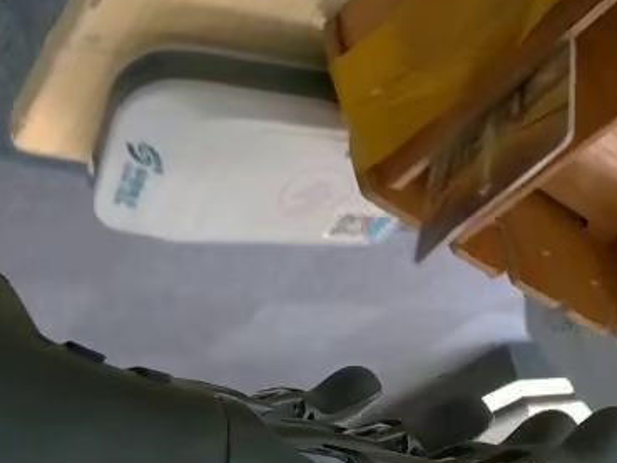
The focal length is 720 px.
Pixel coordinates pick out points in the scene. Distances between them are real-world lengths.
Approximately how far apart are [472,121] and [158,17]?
0.327 feet

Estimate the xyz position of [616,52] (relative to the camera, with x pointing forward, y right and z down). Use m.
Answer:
(0.164, 0.074, -0.043)

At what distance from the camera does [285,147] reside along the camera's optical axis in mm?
231

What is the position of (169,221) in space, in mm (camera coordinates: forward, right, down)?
(253, -44, -3)

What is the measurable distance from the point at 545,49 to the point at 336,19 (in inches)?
3.37

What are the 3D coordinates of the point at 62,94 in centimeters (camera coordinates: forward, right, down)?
(23.8, -7.2, -4.1)

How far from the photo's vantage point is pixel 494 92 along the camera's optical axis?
0.522ft

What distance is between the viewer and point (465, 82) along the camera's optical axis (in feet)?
0.547

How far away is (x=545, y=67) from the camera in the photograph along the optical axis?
14.6 centimetres

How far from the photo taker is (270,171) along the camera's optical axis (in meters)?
0.239

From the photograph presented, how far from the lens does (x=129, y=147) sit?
227mm

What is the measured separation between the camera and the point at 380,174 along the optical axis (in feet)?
0.626

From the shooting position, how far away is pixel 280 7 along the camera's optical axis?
0.215m

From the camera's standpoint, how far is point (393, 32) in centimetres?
19.2
